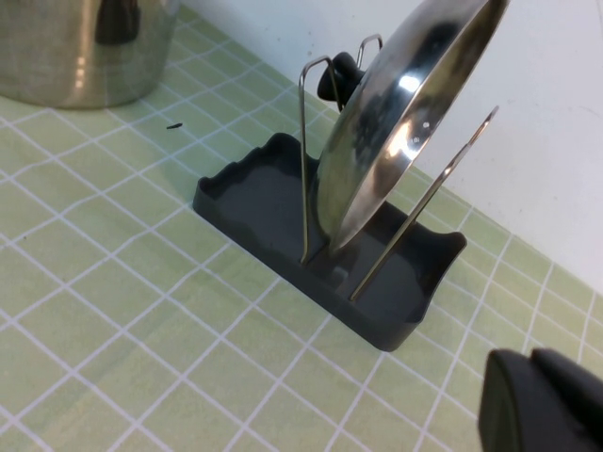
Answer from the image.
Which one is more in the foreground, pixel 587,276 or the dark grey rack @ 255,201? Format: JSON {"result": "dark grey rack @ 255,201"}
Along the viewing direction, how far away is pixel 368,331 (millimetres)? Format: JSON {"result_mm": 426}
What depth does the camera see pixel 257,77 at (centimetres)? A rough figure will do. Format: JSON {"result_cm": 63}
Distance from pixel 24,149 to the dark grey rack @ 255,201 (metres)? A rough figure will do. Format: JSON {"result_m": 0.18}
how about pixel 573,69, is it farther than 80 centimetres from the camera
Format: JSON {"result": false}
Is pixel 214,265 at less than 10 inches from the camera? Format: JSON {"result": false}
